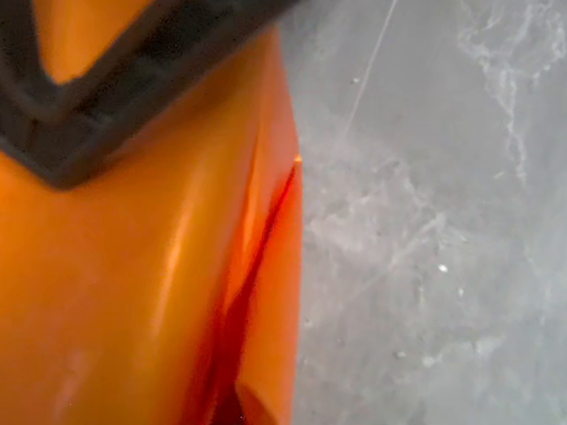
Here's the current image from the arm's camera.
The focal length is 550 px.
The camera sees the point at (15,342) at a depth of 78 mm.
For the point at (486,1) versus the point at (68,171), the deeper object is the point at (486,1).
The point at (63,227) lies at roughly 83 mm from the camera.
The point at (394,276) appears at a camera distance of 145 mm.
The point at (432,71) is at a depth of 161 mm.
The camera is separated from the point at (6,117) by 81 mm.
